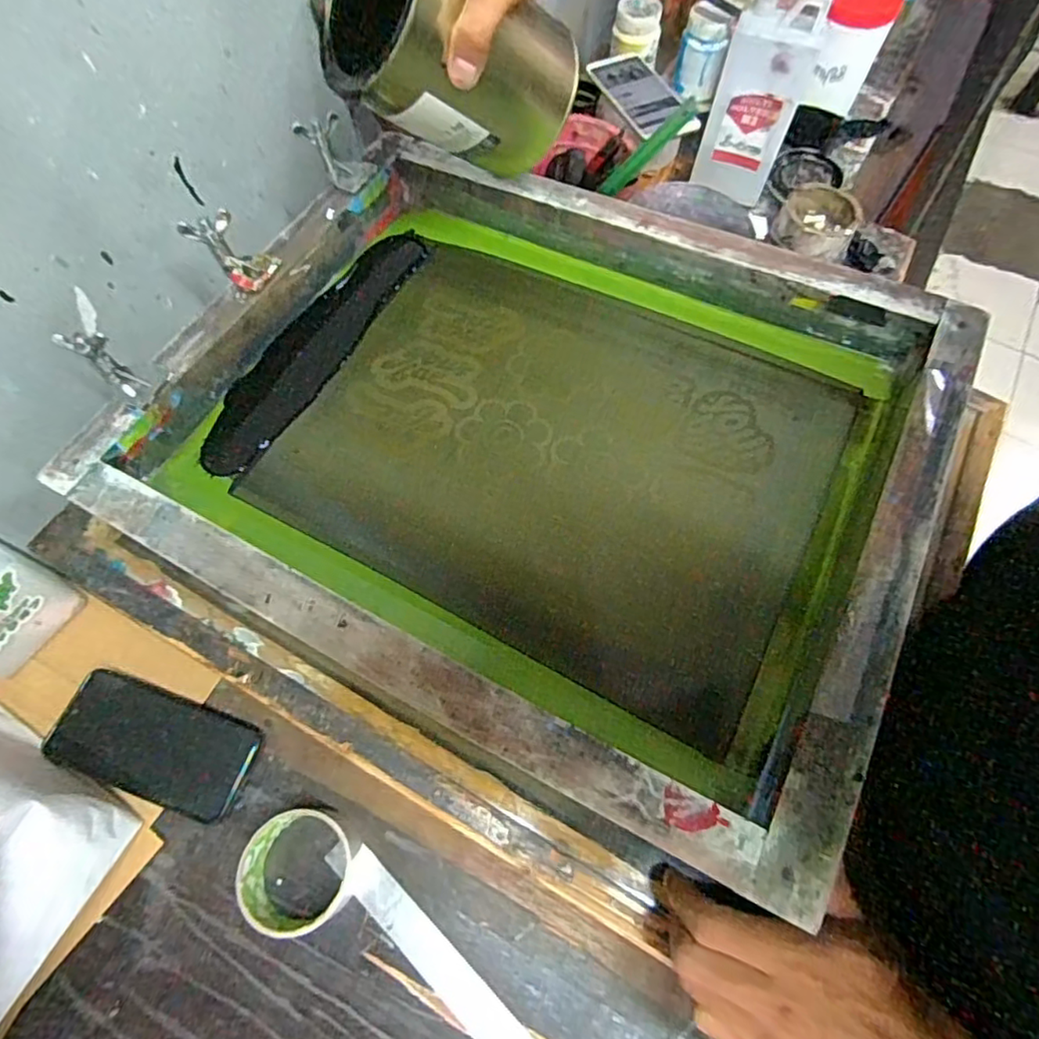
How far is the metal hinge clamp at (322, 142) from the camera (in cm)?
50.4
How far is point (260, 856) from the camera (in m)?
0.442
